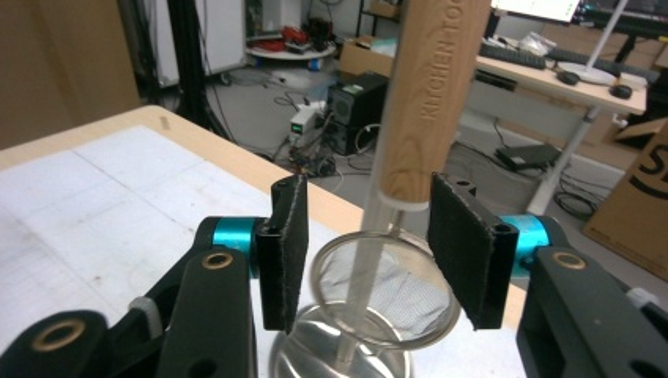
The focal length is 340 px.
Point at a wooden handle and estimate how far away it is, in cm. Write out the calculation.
Pixel: (435, 106)
Endpoints: (391, 91), (460, 108)
Span in pixels = sqrt((460 - 391)**2 + (108 - 91)**2) = 71 px
Real span ~ 3.4 cm
Distance = focal length * real span / span in pixels = 340 * 3.4 / 71 = 16.3 cm
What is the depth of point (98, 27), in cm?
155.8
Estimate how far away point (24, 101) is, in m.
1.42
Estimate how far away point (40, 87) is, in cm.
144.4
